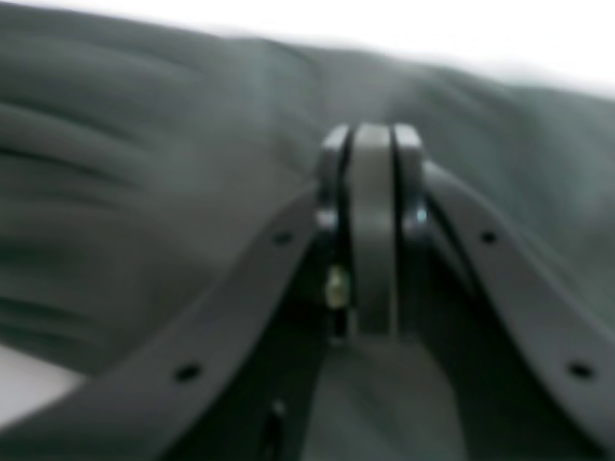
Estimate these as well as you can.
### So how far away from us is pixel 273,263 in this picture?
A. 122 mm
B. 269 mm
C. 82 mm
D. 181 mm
C. 82 mm

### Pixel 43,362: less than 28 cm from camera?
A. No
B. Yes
B. Yes

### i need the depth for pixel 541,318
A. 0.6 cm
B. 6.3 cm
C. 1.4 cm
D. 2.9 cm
B. 6.3 cm

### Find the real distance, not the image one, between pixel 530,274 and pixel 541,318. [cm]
1.1 cm

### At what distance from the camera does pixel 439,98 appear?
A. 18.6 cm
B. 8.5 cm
A. 18.6 cm

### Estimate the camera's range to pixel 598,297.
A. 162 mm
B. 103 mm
A. 162 mm

